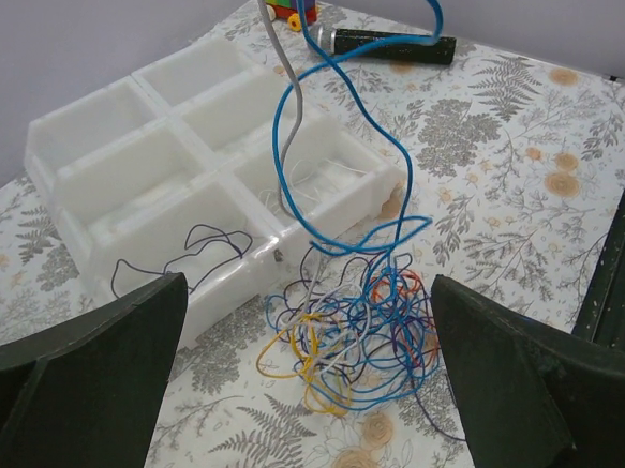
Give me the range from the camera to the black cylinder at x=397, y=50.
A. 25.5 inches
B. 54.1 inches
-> A. 25.5 inches
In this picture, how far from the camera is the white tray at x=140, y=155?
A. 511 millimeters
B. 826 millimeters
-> A. 511 millimeters
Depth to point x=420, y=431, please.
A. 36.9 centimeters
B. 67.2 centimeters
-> A. 36.9 centimeters
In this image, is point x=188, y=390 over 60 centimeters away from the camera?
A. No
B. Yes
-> A. No
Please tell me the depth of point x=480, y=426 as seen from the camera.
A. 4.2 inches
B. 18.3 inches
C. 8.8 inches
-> A. 4.2 inches
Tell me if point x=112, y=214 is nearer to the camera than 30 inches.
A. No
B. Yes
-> B. Yes
